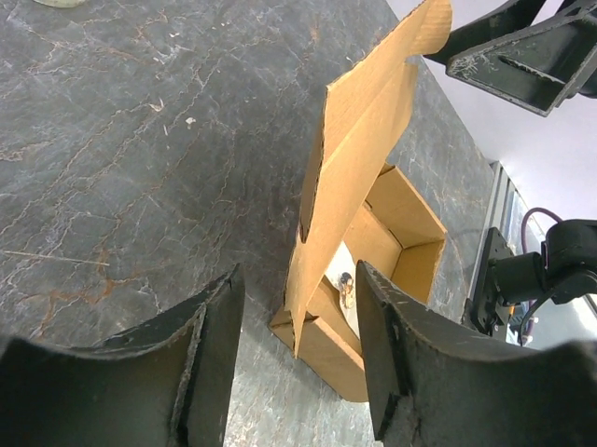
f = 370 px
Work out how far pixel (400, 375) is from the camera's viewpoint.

roughly 8.2 cm

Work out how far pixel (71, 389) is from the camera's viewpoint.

roughly 4.4 cm

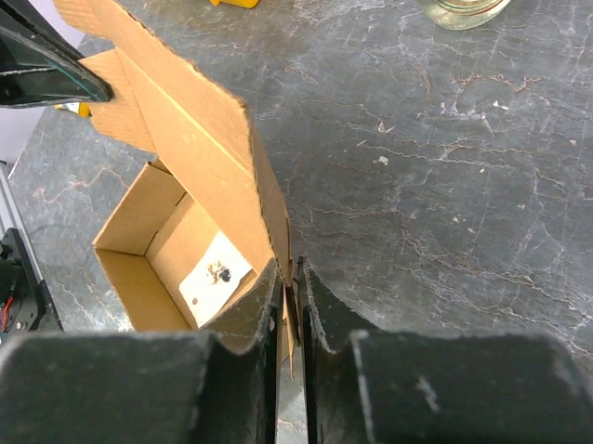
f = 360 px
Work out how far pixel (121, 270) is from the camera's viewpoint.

roughly 32.3 cm

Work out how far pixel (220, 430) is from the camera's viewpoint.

roughly 4.5 cm

